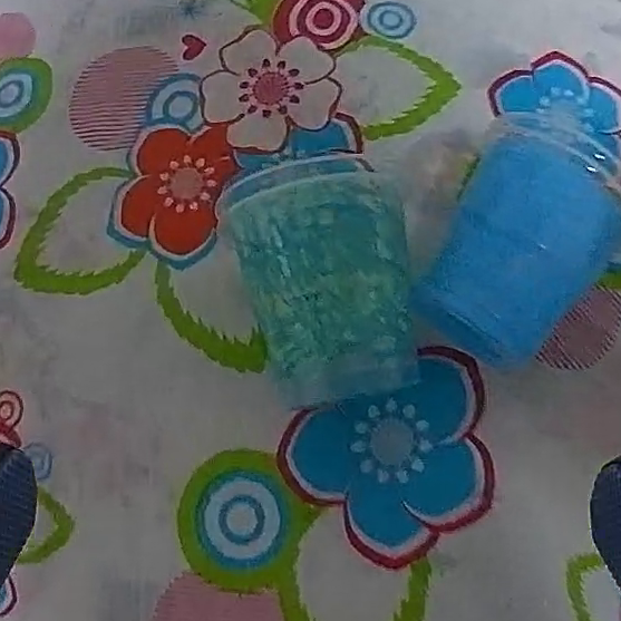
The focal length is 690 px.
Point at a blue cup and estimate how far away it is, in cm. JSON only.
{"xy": [515, 248], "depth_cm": 23.5}
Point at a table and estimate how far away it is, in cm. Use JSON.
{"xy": [103, 604], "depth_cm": 24.3}
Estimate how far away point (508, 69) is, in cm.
33.6
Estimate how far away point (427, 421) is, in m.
0.269
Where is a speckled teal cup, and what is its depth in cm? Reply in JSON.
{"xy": [320, 287], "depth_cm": 23.2}
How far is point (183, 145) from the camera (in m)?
0.326
